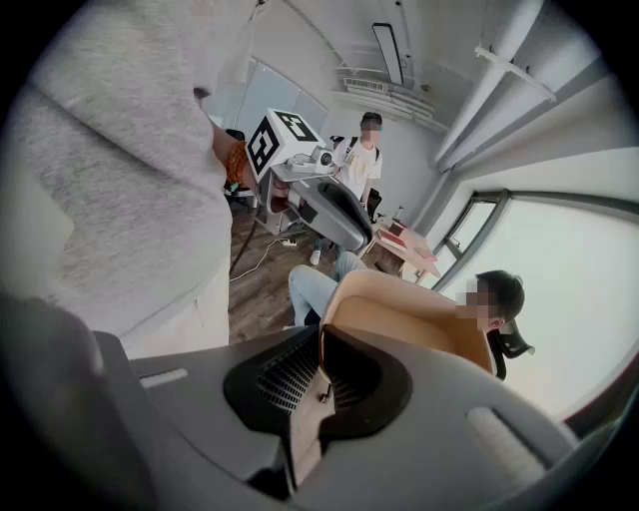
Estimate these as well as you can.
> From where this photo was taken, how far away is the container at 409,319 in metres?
0.15
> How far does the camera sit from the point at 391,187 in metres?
2.96
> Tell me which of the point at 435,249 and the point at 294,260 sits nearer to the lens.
point at 294,260
